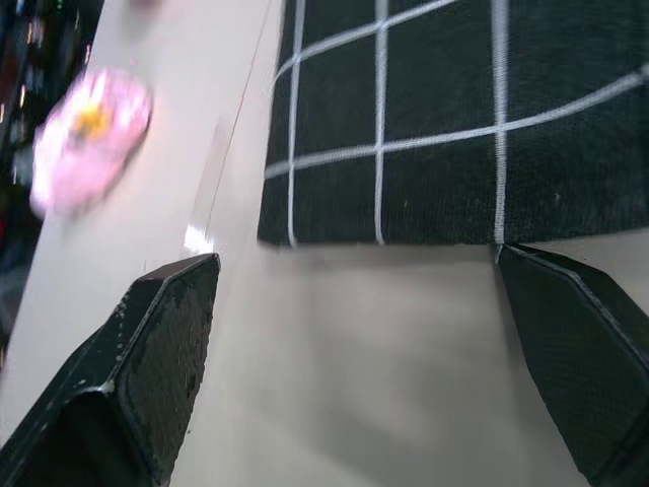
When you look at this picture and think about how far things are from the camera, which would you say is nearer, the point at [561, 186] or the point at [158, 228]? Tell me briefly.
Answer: The point at [561, 186].
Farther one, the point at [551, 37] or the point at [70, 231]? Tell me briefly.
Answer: The point at [70, 231].
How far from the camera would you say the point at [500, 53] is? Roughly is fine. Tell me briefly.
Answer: It's 9 centimetres away.
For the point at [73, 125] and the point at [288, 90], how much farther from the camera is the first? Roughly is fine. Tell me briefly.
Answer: 13 centimetres behind.
